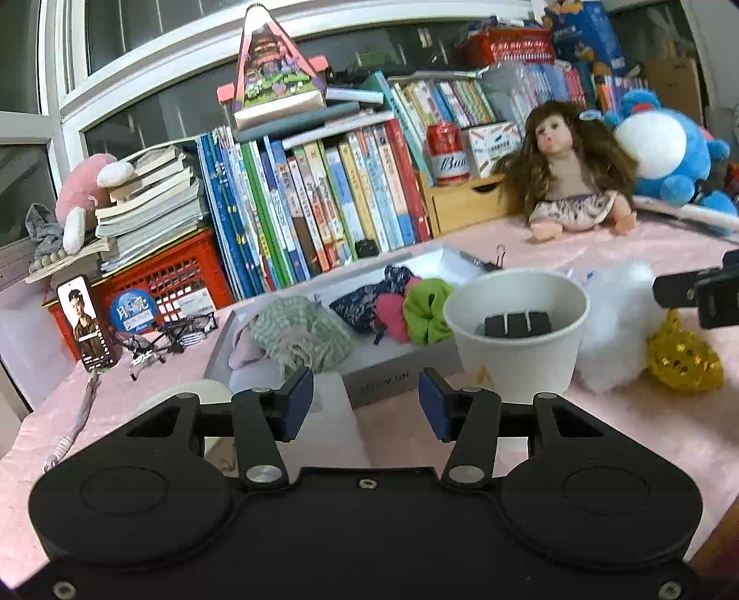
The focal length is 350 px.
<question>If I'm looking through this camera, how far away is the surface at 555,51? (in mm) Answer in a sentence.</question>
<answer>From the lens, the surface at 555,51 is about 646 millimetres away.</answer>
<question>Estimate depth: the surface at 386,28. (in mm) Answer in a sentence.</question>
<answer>The photo places the surface at 386,28 at a depth of 677 millimetres.</answer>
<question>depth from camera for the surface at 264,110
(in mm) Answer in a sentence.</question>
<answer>From the lens, the surface at 264,110 is about 522 millimetres away.</answer>
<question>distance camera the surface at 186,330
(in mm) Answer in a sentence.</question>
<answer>In camera coordinates, the surface at 186,330 has a depth of 462 millimetres.</answer>
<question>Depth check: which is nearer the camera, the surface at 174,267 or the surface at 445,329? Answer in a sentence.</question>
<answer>Checking the surface at 174,267 against the surface at 445,329, the one with less depth is the surface at 445,329.</answer>
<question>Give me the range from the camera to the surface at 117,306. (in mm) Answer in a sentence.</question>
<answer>The photo places the surface at 117,306 at a depth of 489 millimetres.</answer>
